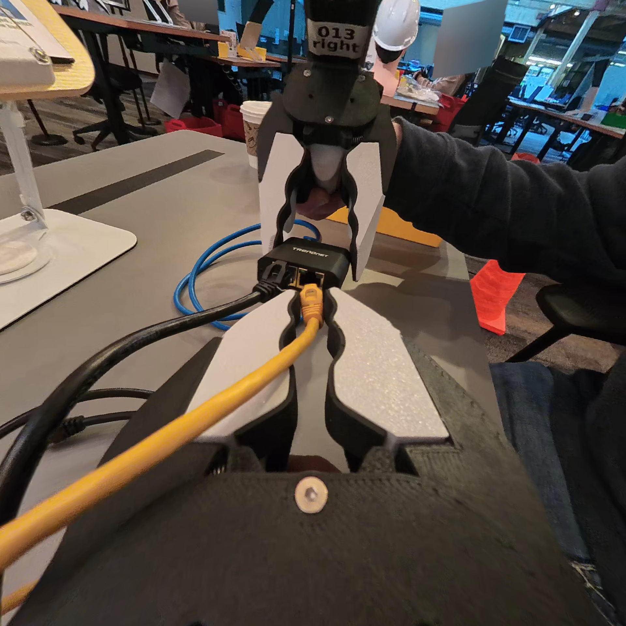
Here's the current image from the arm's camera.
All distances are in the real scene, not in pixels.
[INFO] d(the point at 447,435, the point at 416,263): 15.2 inches
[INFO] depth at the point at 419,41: 183.8 inches
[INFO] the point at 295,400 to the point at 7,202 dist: 21.7 inches
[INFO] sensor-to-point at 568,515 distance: 8.0 inches
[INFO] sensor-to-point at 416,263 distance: 16.2 inches
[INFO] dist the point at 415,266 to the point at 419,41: 260.5 inches
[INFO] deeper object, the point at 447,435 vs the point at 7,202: The point at 7,202
